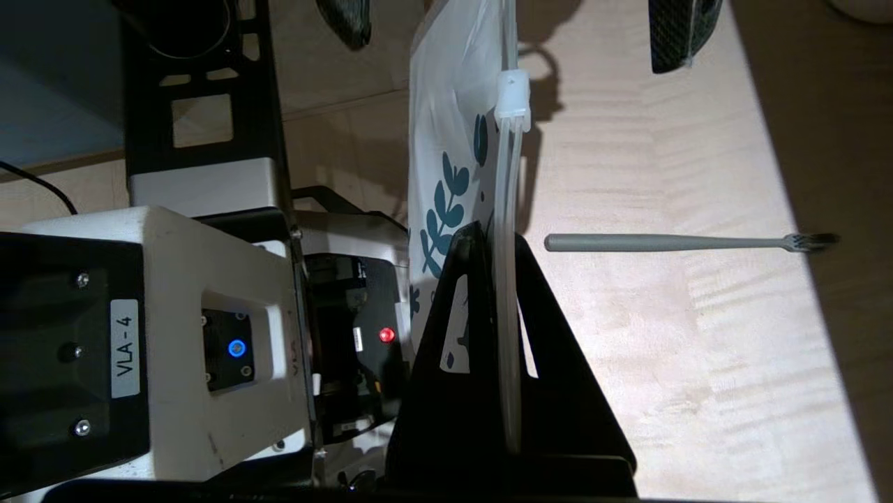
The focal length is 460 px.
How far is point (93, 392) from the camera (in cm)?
17.8
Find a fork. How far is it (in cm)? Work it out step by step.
Location: (670, 243)
Edge pixels: (544, 242), (835, 242)
Apparent size = 835 − 544 = 291 px
Physical size ≈ 17.8 cm
Depth = focal length × physical size ÷ apparent size = 460 × 17.8 ÷ 291 = 28.1 cm
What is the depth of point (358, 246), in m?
0.836
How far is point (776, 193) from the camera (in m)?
0.291
